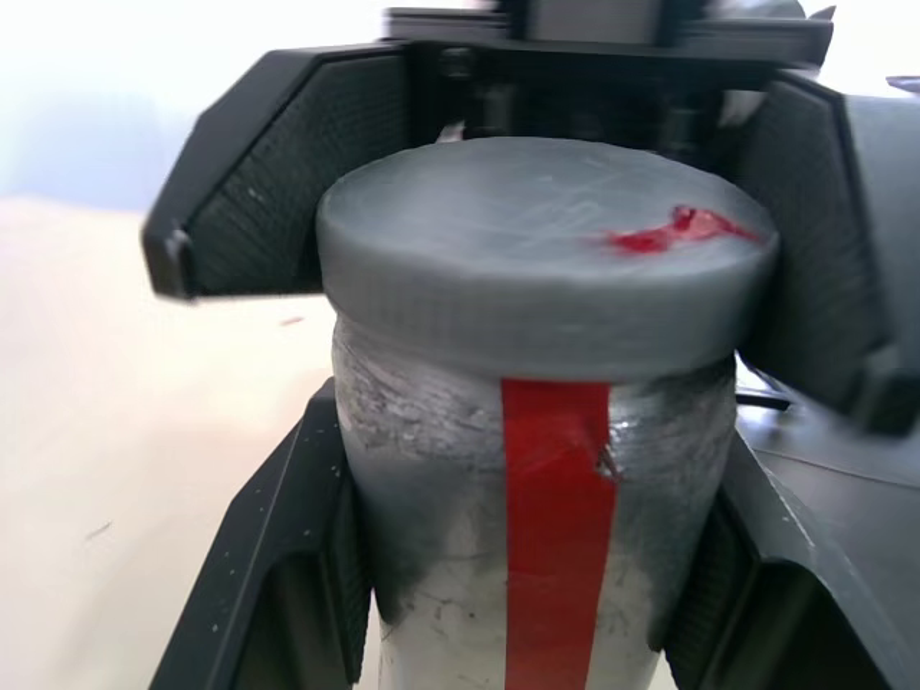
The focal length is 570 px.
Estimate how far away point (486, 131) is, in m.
0.100
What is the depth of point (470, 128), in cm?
10.0
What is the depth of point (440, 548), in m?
0.061
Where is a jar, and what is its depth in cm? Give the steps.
Location: (539, 562)
Opposite edges: (339, 414), (733, 414)
Size in the image = 733 - 339 = 394 px
Real size ≈ 4.3 cm
Depth = focal length × real size / size in the image = 570 × 4.3 / 394 = 6.2 cm
